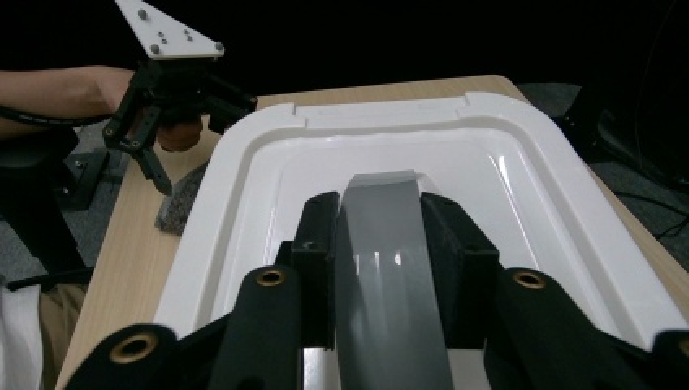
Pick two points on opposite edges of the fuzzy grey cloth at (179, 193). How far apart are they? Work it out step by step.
True size ≈ 6.9 cm
Edges: (166, 232), (188, 172)
Size in the image = √((188 - 166)² + (232 - 172)²) = 64 px
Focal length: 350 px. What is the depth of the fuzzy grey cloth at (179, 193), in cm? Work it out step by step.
Distance = focal length · true size / size in the image = 350 · 6.9 / 64 = 37.7 cm
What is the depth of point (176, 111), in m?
0.340
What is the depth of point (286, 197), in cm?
14.2
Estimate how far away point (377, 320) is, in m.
0.075
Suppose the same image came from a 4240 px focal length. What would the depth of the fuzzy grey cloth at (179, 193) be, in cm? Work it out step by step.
Distance = focal length · true size / size in the image = 4240 · 6.9 / 64 = 457.1 cm
